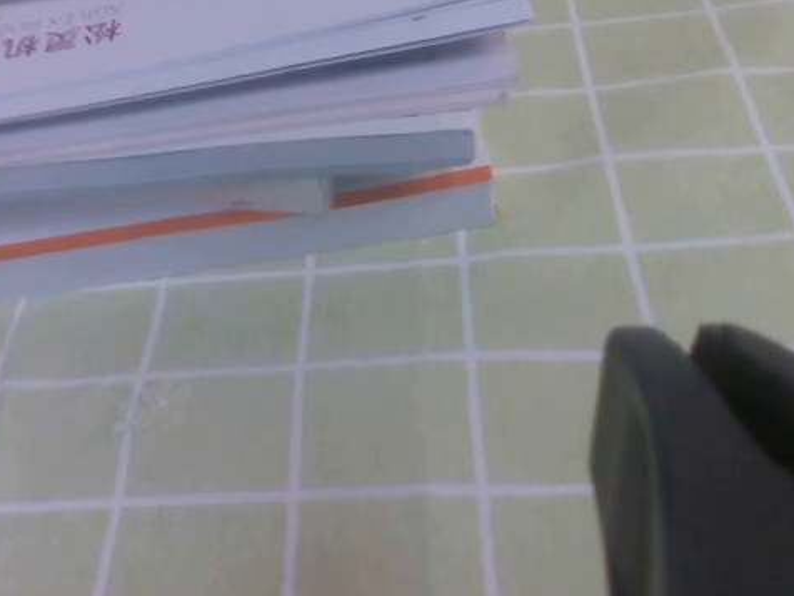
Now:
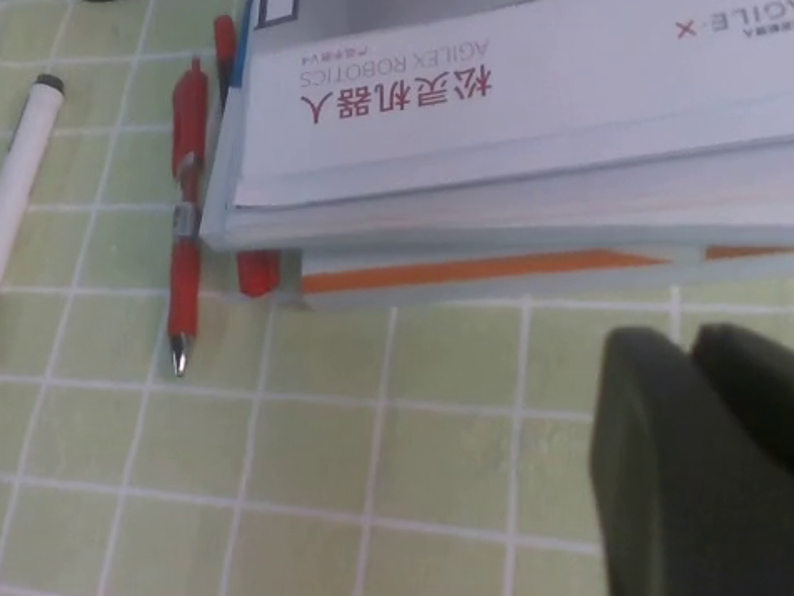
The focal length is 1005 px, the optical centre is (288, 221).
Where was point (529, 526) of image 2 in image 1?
[139, 487]
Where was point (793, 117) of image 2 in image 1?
[390, 35]
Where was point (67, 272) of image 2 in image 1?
out of view
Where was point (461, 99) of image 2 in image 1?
[89, 44]
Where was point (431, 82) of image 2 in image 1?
[61, 35]
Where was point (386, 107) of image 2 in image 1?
[12, 55]
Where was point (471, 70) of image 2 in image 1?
[102, 24]
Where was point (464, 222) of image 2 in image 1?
[84, 152]
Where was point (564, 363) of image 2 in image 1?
[196, 329]
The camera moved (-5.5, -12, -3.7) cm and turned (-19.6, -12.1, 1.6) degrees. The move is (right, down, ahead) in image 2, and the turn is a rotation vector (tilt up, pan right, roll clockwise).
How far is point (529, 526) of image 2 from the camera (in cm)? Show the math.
Same point in image 1: (139, 487)
Lens distortion: small
Corrected for the turn = (139, 487) rotated by (19.6, 12.1, -1.6) degrees = (358, 136)
Shift in y = 136 - 526 = -390 px
Pixels from centre = 136 - 221 = -85 px
Depth = (focal length * move down - pixels from centre * move ahead) / shift = (1005 * (-12) - (-85) * (-3.7)) / (-390) = (-12060 - 314.5) / (-390) = -12374.5 / (-390) = 31.7 cm
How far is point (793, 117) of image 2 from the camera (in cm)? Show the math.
Same point in image 1: (390, 35)
Lens distortion: small
Corrected for the turn = (390, 35) rotated by (19.6, 12.1, -1.6) degrees = (634, -390)
Shift in y = -390 - 117 = -507 px
Pixels from centre = -390 - 221 = -611 px
Depth = (focal length * move down - pixels from centre * move ahead) / shift = (1005 * (-12) - (-611) * (-3.7)) / (-507) = (-12060 - 2260.7) / (-507) = -14320.7 / (-507) = 28.2 cm
